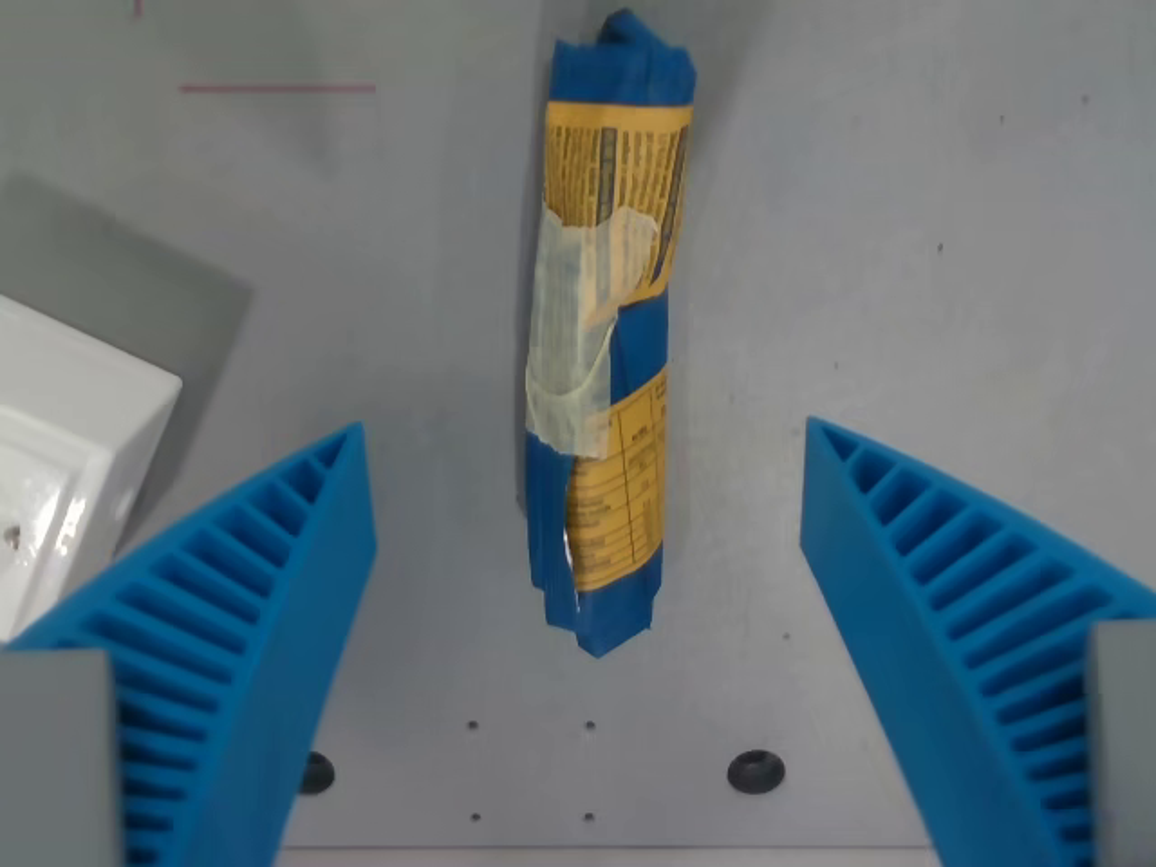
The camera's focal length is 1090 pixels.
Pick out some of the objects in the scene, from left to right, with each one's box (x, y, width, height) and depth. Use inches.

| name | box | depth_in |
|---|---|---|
| white plastic box | [0, 296, 181, 345] | 9.9 |
| blue wrapped package | [526, 11, 169, 645] | 8.9 |

